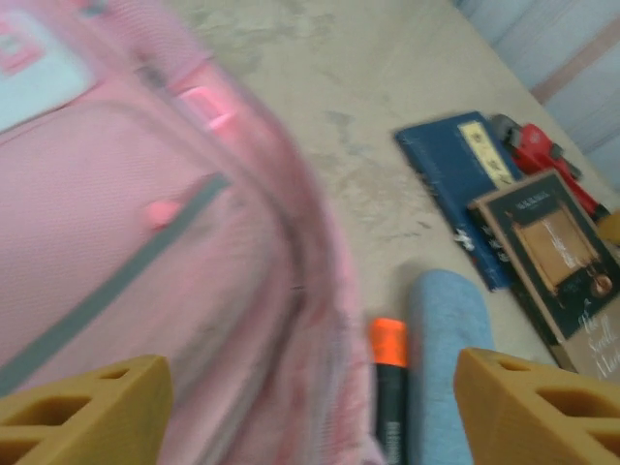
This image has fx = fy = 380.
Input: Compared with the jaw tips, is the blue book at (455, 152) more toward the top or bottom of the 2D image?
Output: Top.
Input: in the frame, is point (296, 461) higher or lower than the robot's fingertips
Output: Lower.
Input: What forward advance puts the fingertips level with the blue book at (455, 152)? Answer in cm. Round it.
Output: Around 33 cm.
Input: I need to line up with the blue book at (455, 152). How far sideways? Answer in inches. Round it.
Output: Right 6 in.
